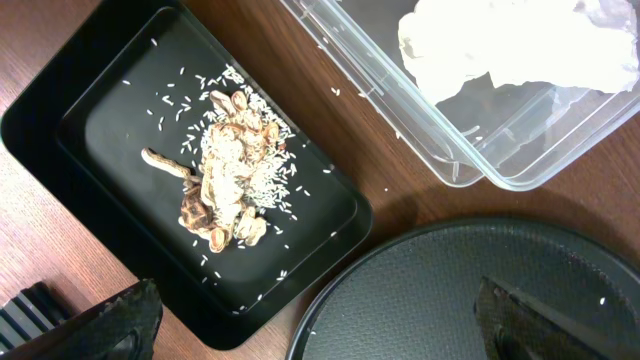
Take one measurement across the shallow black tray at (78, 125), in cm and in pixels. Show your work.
Physical size ≈ 27.2 cm
Edge pixels: (64, 46), (305, 287)
Size in the image = √((305 - 64)² + (287 - 46)²) = 341 px
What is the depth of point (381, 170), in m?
0.292
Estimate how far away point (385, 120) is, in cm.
28.6
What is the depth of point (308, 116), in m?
0.289
